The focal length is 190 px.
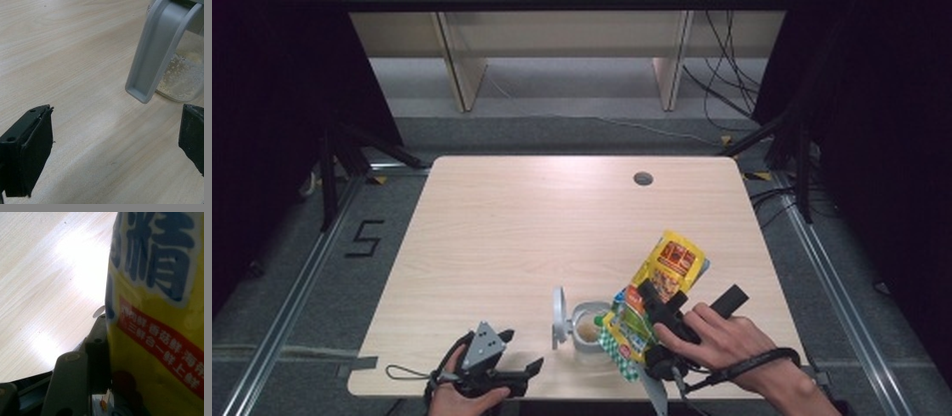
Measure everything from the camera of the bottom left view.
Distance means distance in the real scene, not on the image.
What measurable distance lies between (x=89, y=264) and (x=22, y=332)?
0.464 ft

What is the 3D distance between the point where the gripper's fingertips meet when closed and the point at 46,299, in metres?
0.20

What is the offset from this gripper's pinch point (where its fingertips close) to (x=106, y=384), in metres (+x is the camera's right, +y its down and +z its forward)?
(-0.025, 0.026, -0.024)

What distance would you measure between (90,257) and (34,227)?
0.275 ft

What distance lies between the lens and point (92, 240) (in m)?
0.27

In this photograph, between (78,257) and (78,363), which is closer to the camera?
(78,363)

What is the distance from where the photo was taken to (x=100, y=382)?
8.6 centimetres

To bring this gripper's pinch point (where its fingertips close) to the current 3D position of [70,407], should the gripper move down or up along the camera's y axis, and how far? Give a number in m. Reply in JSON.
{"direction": "down", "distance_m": 0.022}

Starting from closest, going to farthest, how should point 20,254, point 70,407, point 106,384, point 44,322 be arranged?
point 70,407
point 106,384
point 20,254
point 44,322

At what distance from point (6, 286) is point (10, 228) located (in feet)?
0.25

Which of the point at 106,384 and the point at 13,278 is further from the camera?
the point at 13,278

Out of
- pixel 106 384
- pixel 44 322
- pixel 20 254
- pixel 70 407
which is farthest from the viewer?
pixel 44 322

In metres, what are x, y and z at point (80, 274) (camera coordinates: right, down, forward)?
(-0.031, -0.059, 0.283)

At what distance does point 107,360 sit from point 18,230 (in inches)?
7.40

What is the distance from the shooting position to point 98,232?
0.27 metres

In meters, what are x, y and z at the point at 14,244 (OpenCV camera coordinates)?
(-0.094, -0.076, 0.219)

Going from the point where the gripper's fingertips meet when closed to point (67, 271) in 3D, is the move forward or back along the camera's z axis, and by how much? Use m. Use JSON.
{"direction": "forward", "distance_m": 0.163}

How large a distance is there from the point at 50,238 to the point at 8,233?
0.05 m

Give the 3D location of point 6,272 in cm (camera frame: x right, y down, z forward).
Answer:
(-11.2, -4.9, 24.1)

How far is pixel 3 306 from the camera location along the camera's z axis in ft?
0.86

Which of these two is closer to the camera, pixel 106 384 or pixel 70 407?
pixel 70 407

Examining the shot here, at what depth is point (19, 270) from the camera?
248 mm

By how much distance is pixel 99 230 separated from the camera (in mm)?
264

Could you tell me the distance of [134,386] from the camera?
0.07 m

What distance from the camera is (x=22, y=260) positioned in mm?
240

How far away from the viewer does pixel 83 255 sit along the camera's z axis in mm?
271

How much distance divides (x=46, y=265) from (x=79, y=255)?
46mm
